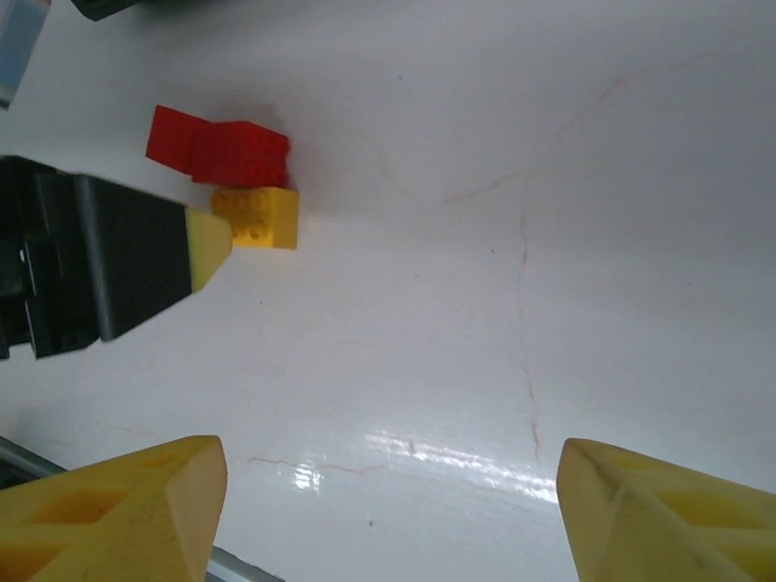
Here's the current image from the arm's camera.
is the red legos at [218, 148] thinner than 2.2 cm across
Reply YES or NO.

NO.

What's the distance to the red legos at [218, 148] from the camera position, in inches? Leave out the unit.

9.8

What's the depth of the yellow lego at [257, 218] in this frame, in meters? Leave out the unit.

0.250

